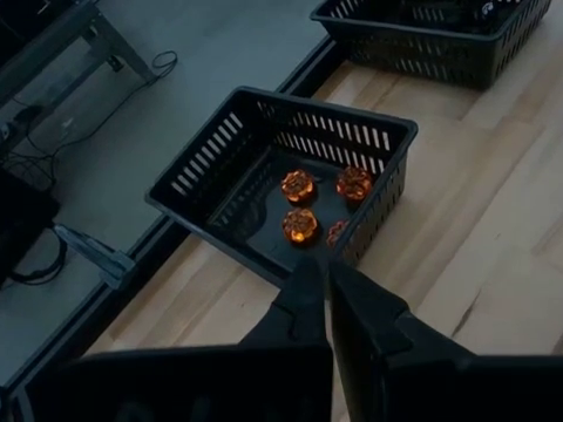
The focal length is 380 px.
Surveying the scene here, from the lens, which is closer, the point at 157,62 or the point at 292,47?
the point at 292,47

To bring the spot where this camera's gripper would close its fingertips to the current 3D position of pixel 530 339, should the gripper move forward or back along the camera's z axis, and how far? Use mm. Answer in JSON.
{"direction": "forward", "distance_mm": 59}

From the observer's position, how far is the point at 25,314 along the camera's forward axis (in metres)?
1.702

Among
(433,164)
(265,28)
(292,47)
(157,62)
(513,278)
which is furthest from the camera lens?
(157,62)

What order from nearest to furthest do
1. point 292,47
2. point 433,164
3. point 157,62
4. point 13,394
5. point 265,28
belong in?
point 433,164
point 13,394
point 292,47
point 265,28
point 157,62

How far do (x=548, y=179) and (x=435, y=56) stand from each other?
0.110 meters

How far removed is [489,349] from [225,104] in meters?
0.231

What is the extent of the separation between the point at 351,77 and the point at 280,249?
0.548ft

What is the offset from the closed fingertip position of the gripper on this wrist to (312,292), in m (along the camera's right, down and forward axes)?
(-0.011, -0.002, -0.026)

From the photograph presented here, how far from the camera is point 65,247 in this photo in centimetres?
183.9

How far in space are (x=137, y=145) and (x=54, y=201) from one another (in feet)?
1.725

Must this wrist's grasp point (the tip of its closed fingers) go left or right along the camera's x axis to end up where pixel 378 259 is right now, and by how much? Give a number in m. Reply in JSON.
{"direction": "right", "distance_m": 0.040}

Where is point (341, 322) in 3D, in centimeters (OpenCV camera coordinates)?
(1.4, 2.6, 8.7)

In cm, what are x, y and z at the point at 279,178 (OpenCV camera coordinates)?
(-0.1, -2.5, 29.3)

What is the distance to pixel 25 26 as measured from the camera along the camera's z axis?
80.21 inches

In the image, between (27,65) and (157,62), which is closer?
(27,65)

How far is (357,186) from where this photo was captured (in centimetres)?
24.7

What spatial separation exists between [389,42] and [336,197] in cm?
11.9

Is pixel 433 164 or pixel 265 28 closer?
pixel 433 164

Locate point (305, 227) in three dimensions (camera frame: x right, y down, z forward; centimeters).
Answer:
(1.6, 1.1, 24.7)

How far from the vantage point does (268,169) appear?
11.91 inches

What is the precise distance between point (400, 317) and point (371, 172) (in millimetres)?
189

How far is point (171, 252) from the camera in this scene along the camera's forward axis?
0.987 ft

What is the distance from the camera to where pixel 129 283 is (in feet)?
0.931

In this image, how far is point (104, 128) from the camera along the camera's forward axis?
2357mm

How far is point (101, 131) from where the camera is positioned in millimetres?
2350

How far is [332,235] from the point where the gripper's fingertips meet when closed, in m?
0.130
